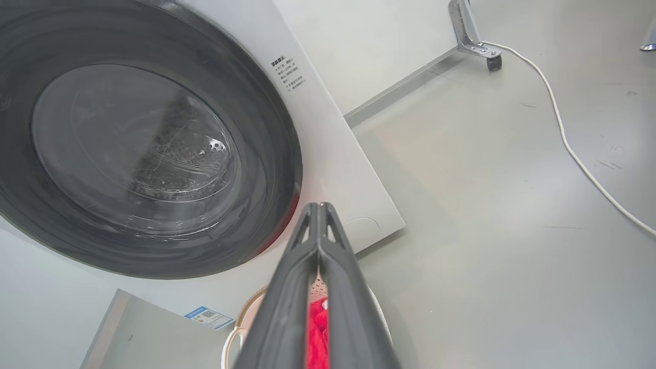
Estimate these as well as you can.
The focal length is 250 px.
Estimate how far from the lens point (475,309) is. Use cm. A rough figure will do. Digits only.
44
Compare the depth of point (559,82) and point (258,18). Which is farther?
point (559,82)
Do you think point (353,213) or point (399,65) is closer to the camera?
point (353,213)
camera to point (45,173) distance pls
Use cm. A rough figure will do. Digits only.
36
